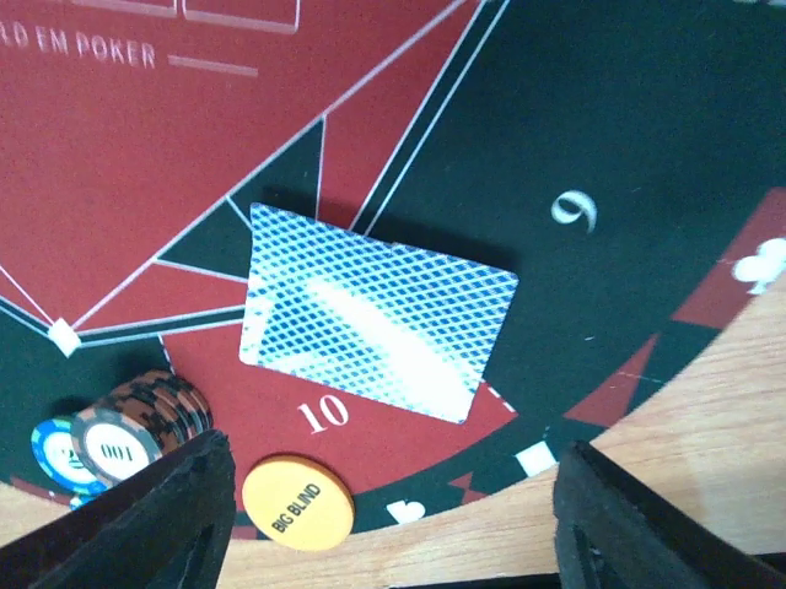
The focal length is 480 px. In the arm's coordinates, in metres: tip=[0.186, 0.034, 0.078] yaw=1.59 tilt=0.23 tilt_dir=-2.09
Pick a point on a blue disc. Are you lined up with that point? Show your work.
Blue disc: pixel (50, 441)
Spot straight below the gripper: (438, 324)
Offset right in the image ≈ -0.164 m
Offset up in the image ≈ -0.067 m
Image right, in the arm's axes = (cos(yaw), sin(yaw)) = (cos(1.59), sin(1.59)) = (-0.019, 1.000)
Image up, in the arm's axes = (-sin(yaw), cos(yaw)) = (-1.000, -0.019)
Move = offset right × image right + offset up × image up = -0.164 × (-0.019, 1.000) + (-0.067) × (-1.000, -0.019) = (0.070, -0.163) m
New position = tip + move = (0.186, 0.034) + (0.070, -0.163) = (0.256, -0.129) m
Distance to move = √(0.070² + (-0.163)²) = 0.177 m
Lined up (within 0.02 m)? 0.177 ≥ 0.02, so no
